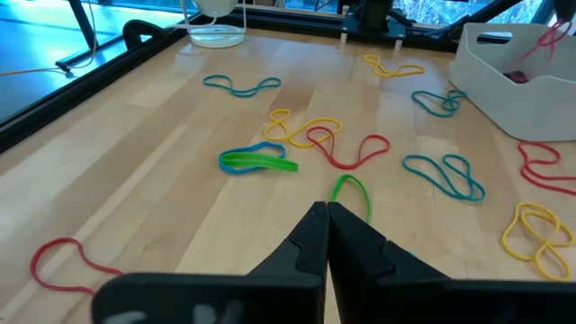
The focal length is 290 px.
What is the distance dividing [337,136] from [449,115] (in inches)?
6.63

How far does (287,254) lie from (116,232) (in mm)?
223

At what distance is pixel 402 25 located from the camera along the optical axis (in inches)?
23.31

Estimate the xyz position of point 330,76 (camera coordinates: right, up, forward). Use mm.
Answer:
(64, 143, 468)

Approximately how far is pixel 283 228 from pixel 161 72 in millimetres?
352

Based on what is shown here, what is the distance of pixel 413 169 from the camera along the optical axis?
0.999 ft

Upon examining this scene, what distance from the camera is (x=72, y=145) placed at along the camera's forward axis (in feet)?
1.038

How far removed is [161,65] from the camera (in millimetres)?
477

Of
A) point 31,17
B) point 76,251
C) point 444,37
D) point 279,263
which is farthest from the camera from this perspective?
point 31,17

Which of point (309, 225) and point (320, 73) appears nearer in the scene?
point (309, 225)

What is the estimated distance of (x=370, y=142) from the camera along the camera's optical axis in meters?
0.340

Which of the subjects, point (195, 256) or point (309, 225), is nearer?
point (309, 225)

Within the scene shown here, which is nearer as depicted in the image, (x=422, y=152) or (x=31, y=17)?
(x=422, y=152)

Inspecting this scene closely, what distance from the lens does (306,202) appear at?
267 mm

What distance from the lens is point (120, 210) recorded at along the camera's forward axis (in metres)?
0.252

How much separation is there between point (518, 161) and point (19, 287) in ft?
1.539

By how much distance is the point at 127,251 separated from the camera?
0.223m

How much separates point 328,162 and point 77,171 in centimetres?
25.2

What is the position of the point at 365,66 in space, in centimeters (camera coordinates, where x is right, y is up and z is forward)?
(12.9, 17.0, 50.0)

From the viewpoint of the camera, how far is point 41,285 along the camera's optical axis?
20.1 centimetres

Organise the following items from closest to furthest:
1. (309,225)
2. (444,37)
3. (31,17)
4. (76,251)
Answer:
1. (309,225)
2. (76,251)
3. (444,37)
4. (31,17)

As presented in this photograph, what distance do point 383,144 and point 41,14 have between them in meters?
4.489

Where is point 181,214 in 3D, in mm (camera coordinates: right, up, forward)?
(-94, -43, 251)
